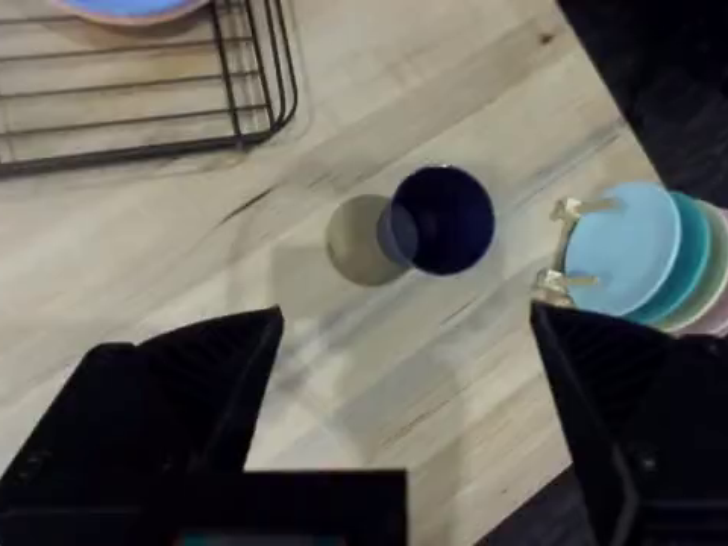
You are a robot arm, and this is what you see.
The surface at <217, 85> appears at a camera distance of 451 millimeters.
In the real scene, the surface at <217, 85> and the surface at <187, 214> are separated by 107 millimeters, point to point.
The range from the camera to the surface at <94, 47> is 437 millimeters.
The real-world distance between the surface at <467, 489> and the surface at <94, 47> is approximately 469 millimeters.
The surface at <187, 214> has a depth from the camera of 444 millimeters.
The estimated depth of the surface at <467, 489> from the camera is 479 millimeters.
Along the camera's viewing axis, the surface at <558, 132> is 502 millimeters out.
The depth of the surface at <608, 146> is 510 millimeters.
